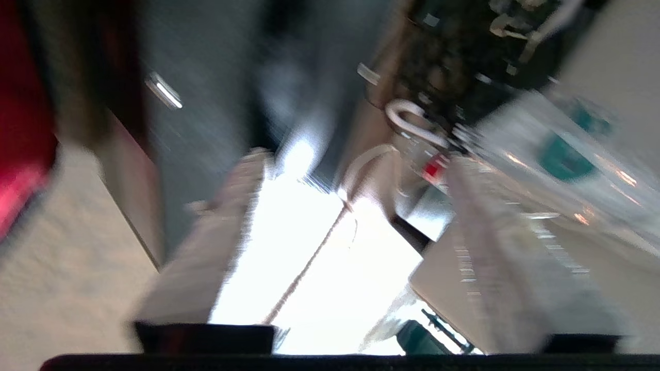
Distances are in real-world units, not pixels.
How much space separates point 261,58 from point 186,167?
0.077 meters

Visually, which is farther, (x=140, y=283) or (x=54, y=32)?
(x=140, y=283)

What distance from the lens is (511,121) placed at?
0.507 m

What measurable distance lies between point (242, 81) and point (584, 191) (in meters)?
0.494

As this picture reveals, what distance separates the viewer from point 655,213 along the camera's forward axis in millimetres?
444

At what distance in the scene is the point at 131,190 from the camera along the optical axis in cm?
22.6

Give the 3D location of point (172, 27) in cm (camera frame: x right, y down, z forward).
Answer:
(-7.0, -7.3, 15.0)

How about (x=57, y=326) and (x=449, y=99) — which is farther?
(x=449, y=99)

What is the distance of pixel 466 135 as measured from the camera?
1.783 feet

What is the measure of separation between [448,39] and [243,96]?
50.9 centimetres

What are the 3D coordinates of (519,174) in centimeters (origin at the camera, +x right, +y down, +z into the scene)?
(28.8, -2.0, 49.6)

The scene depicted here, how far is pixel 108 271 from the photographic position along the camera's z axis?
0.367 meters

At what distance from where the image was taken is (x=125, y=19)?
15.3cm

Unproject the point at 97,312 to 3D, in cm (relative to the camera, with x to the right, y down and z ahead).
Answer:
(-27.0, 14.5, 39.0)

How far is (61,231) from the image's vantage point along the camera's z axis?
0.305 metres

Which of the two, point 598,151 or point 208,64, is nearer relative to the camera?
point 208,64

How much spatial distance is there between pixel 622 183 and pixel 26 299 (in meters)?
0.713

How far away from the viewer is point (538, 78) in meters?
0.649

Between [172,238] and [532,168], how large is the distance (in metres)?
0.487

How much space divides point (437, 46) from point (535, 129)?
0.717 feet

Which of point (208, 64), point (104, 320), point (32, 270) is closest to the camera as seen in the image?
point (208, 64)

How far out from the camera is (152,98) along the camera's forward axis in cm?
16.0

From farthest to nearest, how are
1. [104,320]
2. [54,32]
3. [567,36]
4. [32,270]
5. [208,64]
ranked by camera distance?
[567,36] → [104,320] → [32,270] → [54,32] → [208,64]
